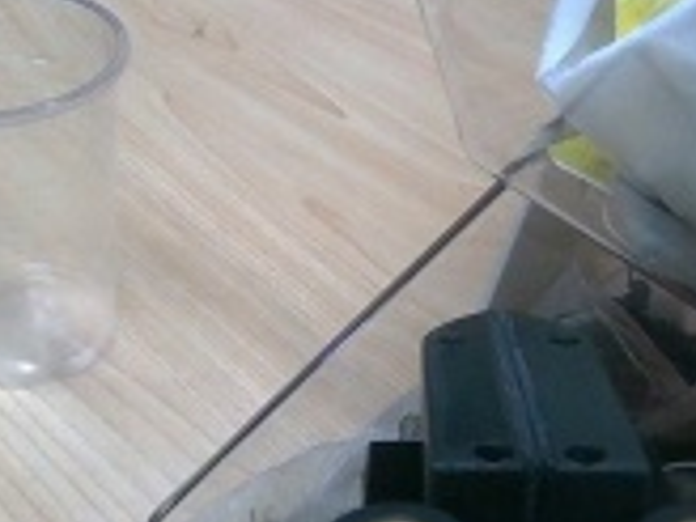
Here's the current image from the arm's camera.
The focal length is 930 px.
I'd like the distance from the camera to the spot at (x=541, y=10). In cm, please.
approximately 11.2 centimeters

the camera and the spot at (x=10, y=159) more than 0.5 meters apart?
no

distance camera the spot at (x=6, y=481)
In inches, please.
approximately 9.5 inches

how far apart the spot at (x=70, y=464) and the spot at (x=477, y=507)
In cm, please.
approximately 19.1 centimeters

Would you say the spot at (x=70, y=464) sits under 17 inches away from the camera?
yes

